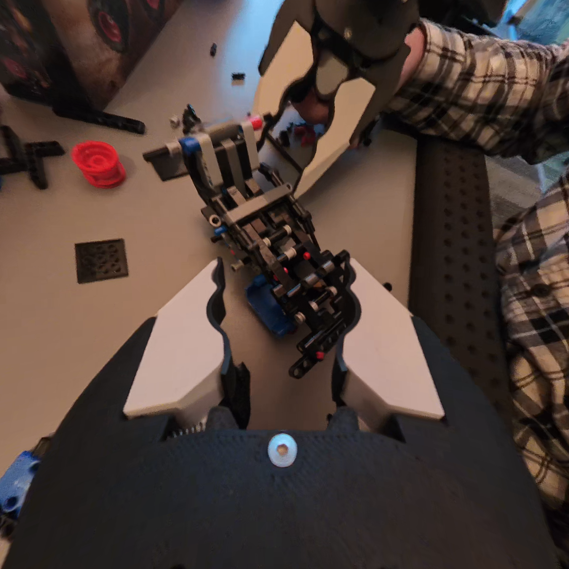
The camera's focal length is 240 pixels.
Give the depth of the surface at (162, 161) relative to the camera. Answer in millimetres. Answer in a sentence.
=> I'd say 223 millimetres.
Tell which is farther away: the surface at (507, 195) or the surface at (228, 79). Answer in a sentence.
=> The surface at (507, 195) is further away.
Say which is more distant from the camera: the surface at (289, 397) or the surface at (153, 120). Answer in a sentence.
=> The more distant is the surface at (153, 120).
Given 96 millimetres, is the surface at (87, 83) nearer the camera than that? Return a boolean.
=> false
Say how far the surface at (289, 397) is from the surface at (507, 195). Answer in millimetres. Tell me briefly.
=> Around 2179 millimetres, point to point.
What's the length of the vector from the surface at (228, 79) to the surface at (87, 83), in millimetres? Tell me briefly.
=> About 149 millimetres apart.
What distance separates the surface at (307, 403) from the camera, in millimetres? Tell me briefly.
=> Depth: 187 millimetres.
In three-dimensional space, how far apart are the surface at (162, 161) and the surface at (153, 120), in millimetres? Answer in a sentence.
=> It's about 54 millimetres.
